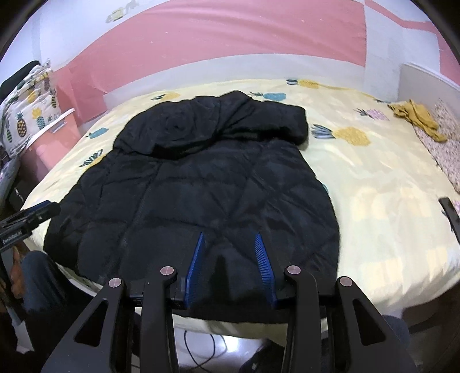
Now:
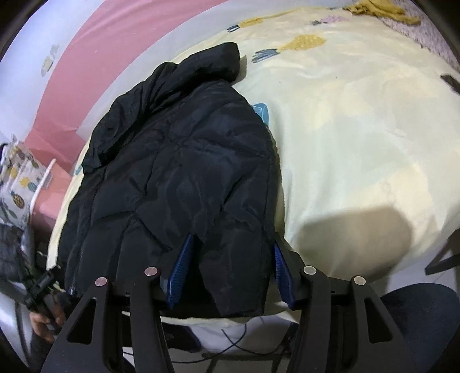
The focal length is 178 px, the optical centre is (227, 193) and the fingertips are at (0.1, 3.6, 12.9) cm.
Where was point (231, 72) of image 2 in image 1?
[301, 140]
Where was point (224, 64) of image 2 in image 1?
[301, 133]
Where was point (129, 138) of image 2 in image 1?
[196, 149]
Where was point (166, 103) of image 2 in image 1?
[240, 136]
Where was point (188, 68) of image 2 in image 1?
[273, 119]
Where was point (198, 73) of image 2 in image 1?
[279, 129]
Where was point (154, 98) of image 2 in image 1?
[232, 125]
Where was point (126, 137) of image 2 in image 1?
[193, 146]
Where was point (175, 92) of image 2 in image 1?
[253, 132]
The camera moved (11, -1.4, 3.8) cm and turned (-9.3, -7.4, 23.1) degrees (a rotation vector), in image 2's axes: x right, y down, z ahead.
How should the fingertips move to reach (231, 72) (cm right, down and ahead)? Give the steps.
Match in image 1: (301, 140)
Lens distortion: too large to triangulate
Depth ≈ 22.3 cm
Right of the camera ≈ 0.6 cm
Down from the camera ≈ -18.3 cm
Offset = (right, down, depth) − fingertips = (0.6, -18.3, 22.3) − (0.1, 3.6, 12.9) = (0.5, -21.9, 9.4) cm
Between the fingers? no
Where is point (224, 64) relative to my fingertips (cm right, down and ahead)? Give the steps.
Match in image 1: (301, 133)
Lens distortion: too large to triangulate
Depth ≈ 21.2 cm
Right of the camera ≈ -0.4 cm
Down from the camera ≈ -19.0 cm
Offset = (right, down, depth) − fingertips = (-0.4, -19.0, 21.2) − (0.1, 3.6, 12.9) = (-0.5, -22.6, 8.3) cm
Between the fingers? no
